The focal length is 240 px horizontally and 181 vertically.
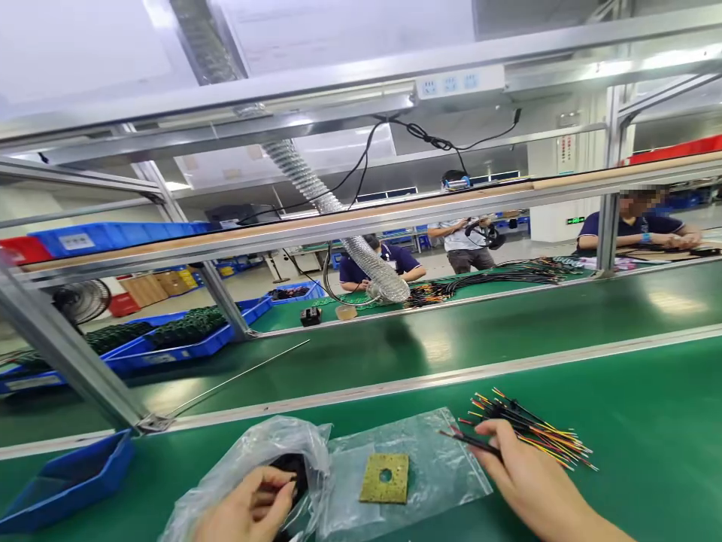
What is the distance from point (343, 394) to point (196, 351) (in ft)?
2.293

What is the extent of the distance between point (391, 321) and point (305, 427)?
59.5 cm

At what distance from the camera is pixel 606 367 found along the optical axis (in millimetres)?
404

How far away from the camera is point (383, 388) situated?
0.548 m

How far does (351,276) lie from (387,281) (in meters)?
0.760

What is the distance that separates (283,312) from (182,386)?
586 millimetres

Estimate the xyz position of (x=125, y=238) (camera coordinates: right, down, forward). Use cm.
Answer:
(-45.1, -8.5, 53.9)

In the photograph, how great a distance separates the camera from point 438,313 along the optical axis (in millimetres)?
901

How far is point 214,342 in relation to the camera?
1.012 m

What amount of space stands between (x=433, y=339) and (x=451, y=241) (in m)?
1.292

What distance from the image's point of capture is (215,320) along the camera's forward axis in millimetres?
1208

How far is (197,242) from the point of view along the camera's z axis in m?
0.467

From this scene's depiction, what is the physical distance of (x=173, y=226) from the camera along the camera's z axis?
2.052ft

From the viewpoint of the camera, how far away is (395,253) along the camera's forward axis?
1444 millimetres

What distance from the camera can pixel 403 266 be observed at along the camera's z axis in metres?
1.450

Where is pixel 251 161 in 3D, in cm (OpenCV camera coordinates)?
(-34.6, -47.2, 84.3)

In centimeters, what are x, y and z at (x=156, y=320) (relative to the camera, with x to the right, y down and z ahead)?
(-111.3, 36.6, 150.0)
